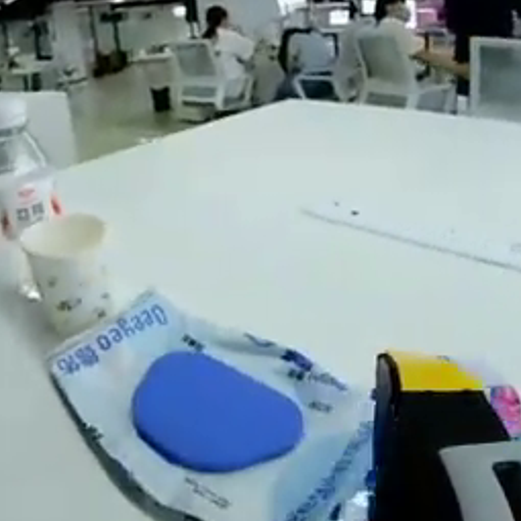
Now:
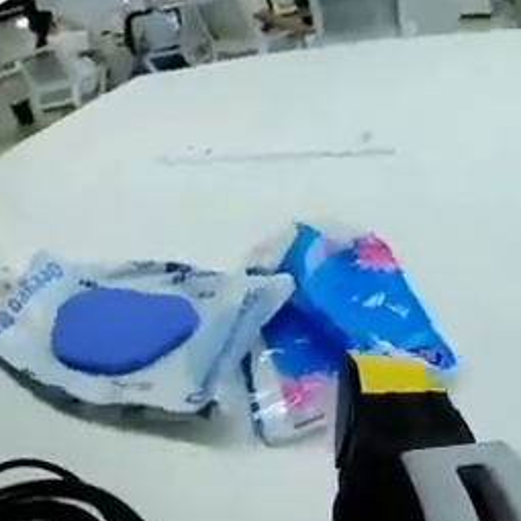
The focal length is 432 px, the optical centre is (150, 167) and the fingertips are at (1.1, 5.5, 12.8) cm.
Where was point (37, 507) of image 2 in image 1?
out of view
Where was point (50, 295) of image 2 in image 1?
[146, 342]
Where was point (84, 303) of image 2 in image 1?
[182, 366]
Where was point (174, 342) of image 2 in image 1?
[268, 454]
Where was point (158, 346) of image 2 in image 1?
[249, 453]
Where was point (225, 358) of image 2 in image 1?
[319, 501]
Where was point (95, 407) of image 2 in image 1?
[157, 505]
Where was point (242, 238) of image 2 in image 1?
[373, 343]
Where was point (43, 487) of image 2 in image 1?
out of view
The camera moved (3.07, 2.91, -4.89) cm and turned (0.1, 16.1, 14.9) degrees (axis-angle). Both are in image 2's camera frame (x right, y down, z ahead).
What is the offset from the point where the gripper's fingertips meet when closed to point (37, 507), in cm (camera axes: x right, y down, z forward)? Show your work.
Same point in image 1: out of view, so can't triangulate
Depth ≈ 15.6 cm
Right of the camera ≈ -5.5 cm
Down from the camera ≈ 16.6 cm
Offset = (right, down, depth) - fingertips = (-5.5, 16.6, 15.6) - (1.1, 5.5, 12.8) = (-6.6, 11.1, 2.8) cm
Between the fingers? no
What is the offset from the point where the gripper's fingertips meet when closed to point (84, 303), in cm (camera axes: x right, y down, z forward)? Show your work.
Same point in image 1: (182, 366)
Lens distortion: too large to triangulate
Depth ≈ 30.3 cm
Right of the camera ≈ -4.9 cm
Down from the camera ≈ 10.0 cm
Offset = (right, down, depth) - fingertips = (-4.9, 10.0, 30.3) - (1.1, 5.5, 12.8) = (-6.0, 4.5, 17.5) cm
Between the fingers? no
